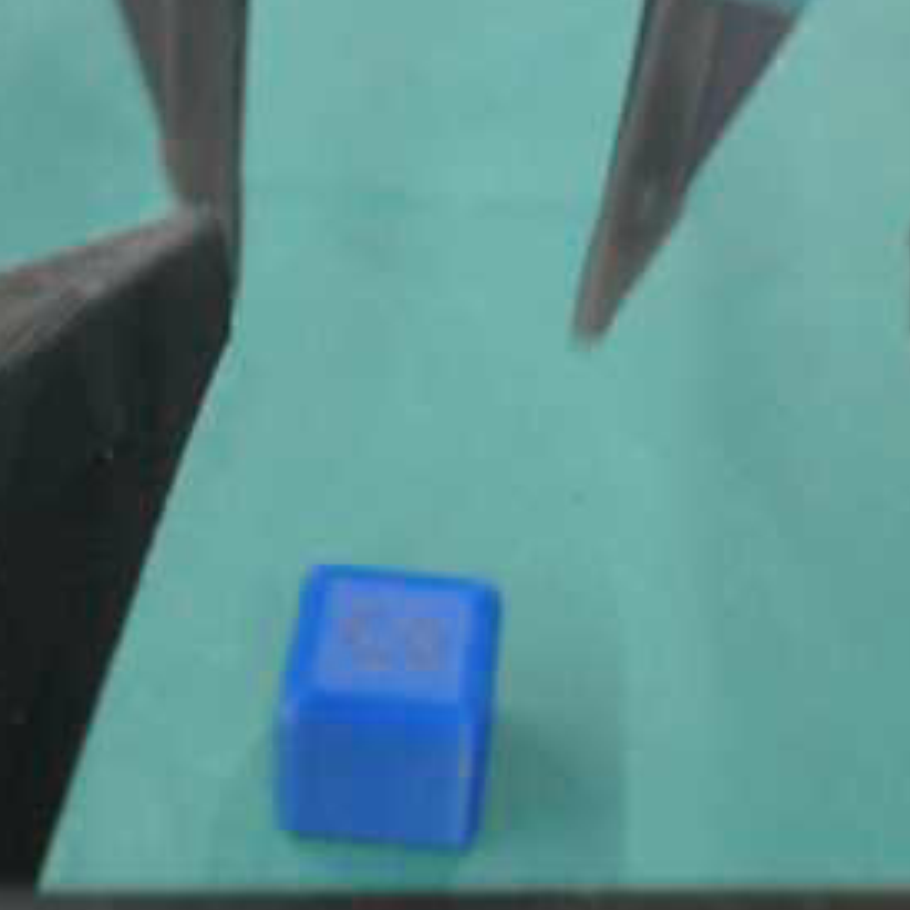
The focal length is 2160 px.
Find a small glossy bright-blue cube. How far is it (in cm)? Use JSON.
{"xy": [386, 702], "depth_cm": 37.6}
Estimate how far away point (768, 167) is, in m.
0.560
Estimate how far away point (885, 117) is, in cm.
58.3
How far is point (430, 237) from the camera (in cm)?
52.4
